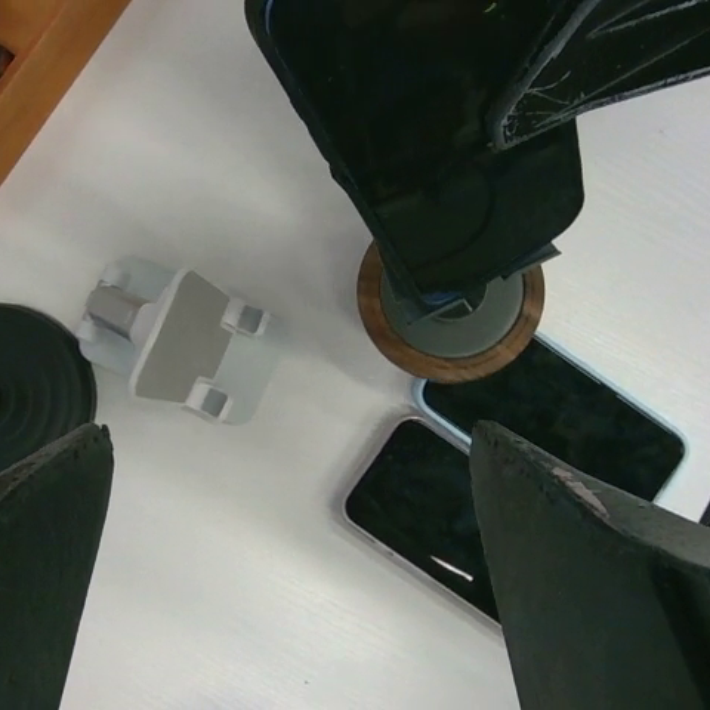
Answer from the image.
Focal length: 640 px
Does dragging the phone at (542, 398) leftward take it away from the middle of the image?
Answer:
no
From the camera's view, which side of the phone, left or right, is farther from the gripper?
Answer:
right
